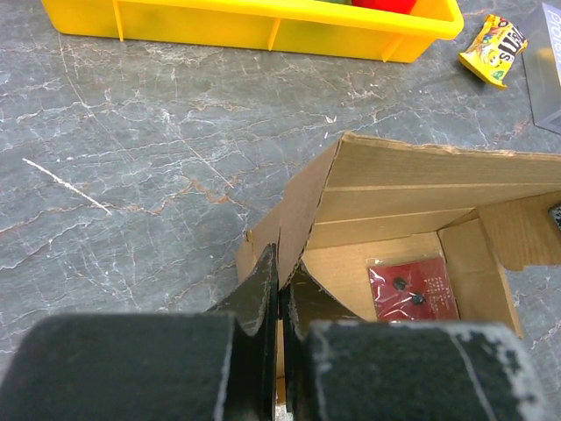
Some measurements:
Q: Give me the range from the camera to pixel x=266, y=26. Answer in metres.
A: 0.29 metres
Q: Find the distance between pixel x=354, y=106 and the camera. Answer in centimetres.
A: 34 centimetres
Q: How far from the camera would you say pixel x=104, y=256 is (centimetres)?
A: 23 centimetres
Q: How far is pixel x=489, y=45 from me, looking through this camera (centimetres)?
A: 39 centimetres
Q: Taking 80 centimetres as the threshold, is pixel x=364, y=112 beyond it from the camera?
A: No
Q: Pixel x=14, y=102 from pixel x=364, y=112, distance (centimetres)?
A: 29 centimetres
